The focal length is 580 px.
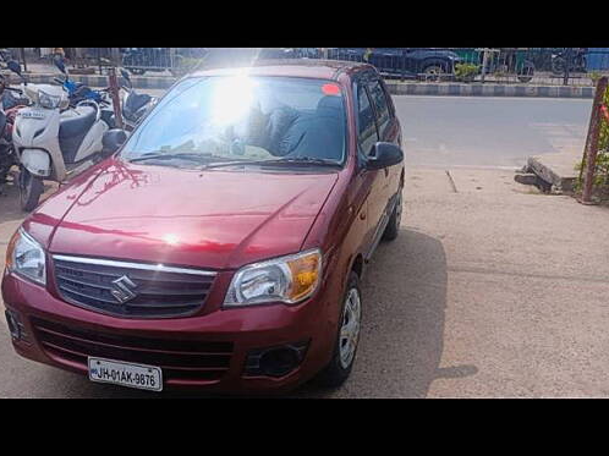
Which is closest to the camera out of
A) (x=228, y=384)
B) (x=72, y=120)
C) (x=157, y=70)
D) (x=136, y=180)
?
(x=228, y=384)

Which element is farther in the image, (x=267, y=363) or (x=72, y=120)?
(x=72, y=120)

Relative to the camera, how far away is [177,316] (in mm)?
2499

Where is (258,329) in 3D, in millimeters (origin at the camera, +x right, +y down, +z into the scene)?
(-196, 434, 2499)

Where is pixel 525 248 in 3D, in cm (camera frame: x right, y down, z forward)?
(195, 18, 518)

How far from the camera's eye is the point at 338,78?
4.10m

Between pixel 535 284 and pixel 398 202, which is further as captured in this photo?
pixel 398 202

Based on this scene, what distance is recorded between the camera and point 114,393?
121 inches

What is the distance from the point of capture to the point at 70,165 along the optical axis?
6.56 meters

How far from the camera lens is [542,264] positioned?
4828 mm

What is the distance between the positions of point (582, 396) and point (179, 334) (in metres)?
2.12

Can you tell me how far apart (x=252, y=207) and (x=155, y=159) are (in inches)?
39.8

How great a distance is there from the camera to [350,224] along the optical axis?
10.2ft

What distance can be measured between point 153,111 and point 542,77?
19071 mm

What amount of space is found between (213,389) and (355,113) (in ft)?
6.86

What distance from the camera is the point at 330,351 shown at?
2815mm

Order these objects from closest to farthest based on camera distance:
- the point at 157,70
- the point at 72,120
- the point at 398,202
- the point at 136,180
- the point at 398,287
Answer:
the point at 136,180 → the point at 398,287 → the point at 398,202 → the point at 72,120 → the point at 157,70

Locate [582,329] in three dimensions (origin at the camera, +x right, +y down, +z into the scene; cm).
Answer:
(179, 65, 378)

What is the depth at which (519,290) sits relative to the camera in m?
4.35

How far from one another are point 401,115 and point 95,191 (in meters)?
11.3

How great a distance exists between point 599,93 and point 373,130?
3528 millimetres

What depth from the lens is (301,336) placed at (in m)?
2.59

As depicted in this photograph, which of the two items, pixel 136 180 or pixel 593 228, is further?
pixel 593 228
